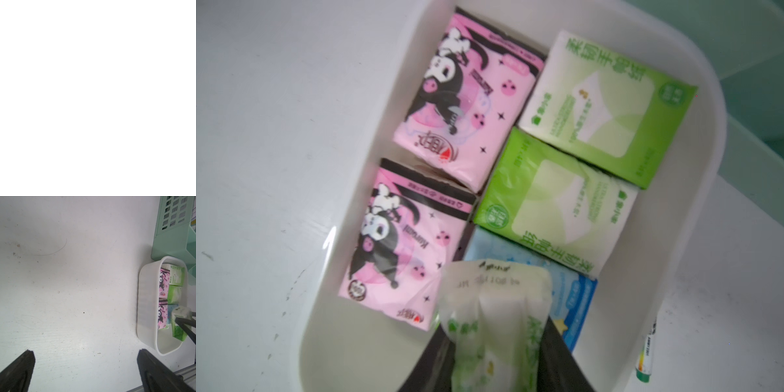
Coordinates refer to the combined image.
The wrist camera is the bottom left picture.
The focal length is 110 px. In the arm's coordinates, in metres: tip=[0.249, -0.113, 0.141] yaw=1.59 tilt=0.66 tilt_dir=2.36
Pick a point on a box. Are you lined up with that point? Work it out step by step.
Box: at (145, 301)
Going straight down, the gripper lands at: (52, 319)
Error right in the picture ≈ 0.243 m
Error up in the picture ≈ 0.023 m
Picture right, in the arm's axes = (cos(yaw), sin(yaw)) = (cos(1.59), sin(1.59)) = (-0.019, 1.000)
Picture up, in the arm's axes = (-sin(yaw), cos(yaw)) = (-1.000, -0.019)
Move = error right × picture right + error up × picture up = 0.243 × (-0.019, 1.000) + 0.023 × (-1.000, -0.019) = (-0.028, 0.243) m
Target = tip + move = (0.249, -0.113) + (-0.028, 0.243) = (0.221, 0.130) m
Length of the move = √((-0.028)² + 0.243²) = 0.245 m
Lined up (within 0.02 m)? 0.245 ≥ 0.02, so no
